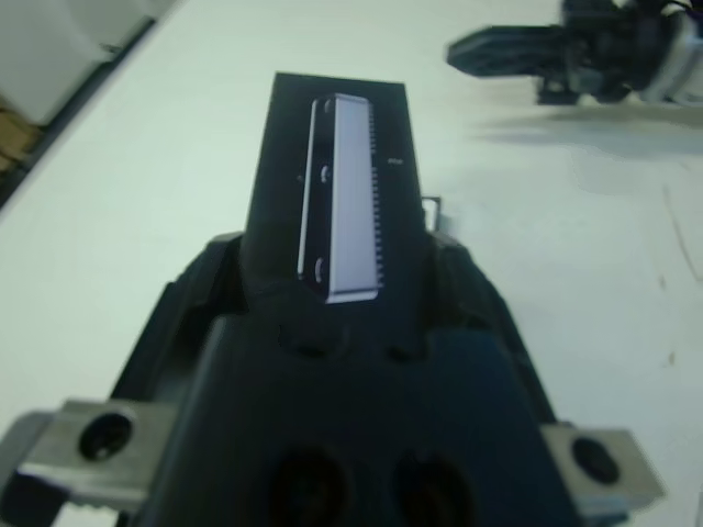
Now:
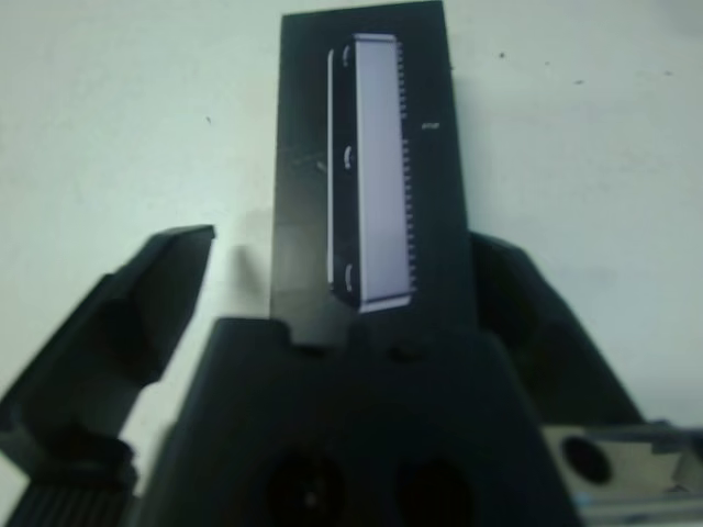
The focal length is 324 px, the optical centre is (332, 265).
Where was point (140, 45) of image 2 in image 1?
hidden
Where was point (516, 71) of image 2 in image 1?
[490, 226]
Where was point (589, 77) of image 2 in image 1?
[528, 233]
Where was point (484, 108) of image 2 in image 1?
[470, 241]
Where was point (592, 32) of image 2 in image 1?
[536, 210]
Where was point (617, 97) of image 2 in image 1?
[541, 244]
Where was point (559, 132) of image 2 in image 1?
[505, 257]
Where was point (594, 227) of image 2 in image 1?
[514, 304]
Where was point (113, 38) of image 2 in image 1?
hidden
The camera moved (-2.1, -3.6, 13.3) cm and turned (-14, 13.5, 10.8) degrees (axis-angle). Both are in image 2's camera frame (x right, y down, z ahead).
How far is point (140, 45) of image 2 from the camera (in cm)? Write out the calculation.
In image 1: hidden, so can't triangulate
Depth ~ 14.6 cm
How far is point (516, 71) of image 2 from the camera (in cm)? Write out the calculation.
In image 1: (490, 226)
Lens distortion: small
Without the rotation = (490, 226) rotated by (14, -13.5, -10.8) degrees = (394, 126)
Shift in x = 394 - 516 = -122 px
Pixels from centre = 394 - 332 = 62 px
Depth = (focal length * move right - pixels from centre * move ahead) / shift = (324 * (-2.1) - 62 * 13.3) / (-122) = (-680.4 - 824.6) / (-122) = -1505 / (-122) = 12.3 cm
